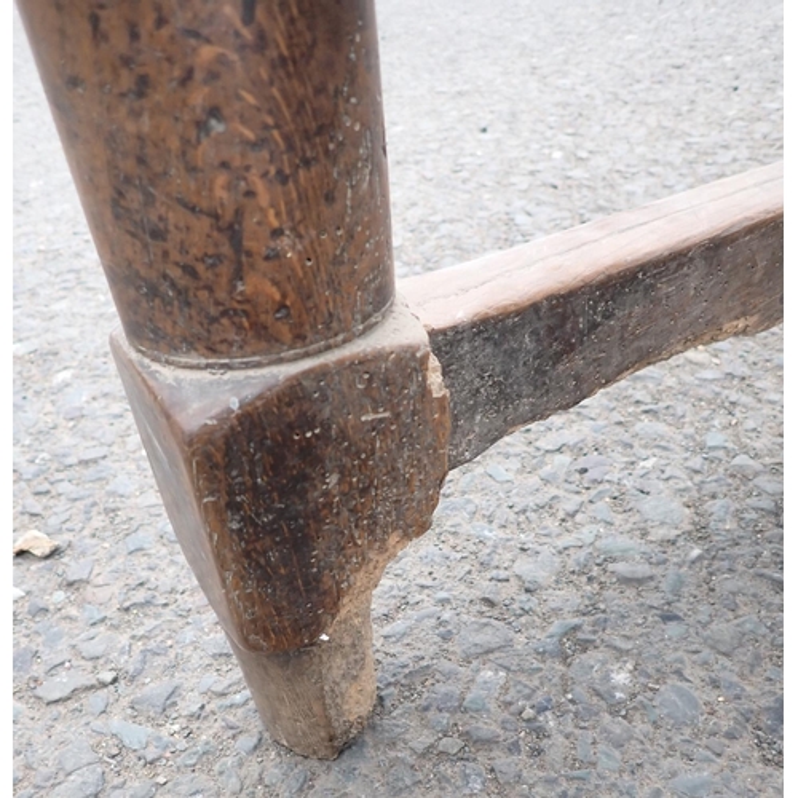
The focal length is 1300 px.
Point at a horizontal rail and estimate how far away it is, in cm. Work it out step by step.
Location: (599, 304)
Edges: (442, 371), (781, 224)
Apparent size = √((781 − 442)² + (371 − 224)²) = 369 px
Physical size ≈ 11.2 cm
Distance from the camera = focal length × physical size / apparent size = 1300 × 11.2 / 369 = 39.5 cm
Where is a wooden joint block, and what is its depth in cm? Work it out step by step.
Location: (297, 505)
Edges: (297, 361), (300, 750)
Apparent size = √((300 − 297)² + (750 − 361)²) = 389 px
Physical size ≈ 10.2 cm
Distance from the camera = focal length × physical size / apparent size = 1300 × 10.2 / 389 = 34.1 cm
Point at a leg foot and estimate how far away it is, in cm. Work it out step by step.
Location: (316, 687)
Edges: (272, 736), (371, 596)
Apparent size = √((371 − 272)² + (736 − 596)²) = 171 px
Physical size ≈ 5.3 cm
Distance from the camera = focal length × physical size / apparent size = 1300 × 5.3 / 171 = 40.3 cm
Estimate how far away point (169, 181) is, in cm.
29.7
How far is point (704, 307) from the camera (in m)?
0.417
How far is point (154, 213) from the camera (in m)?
0.302
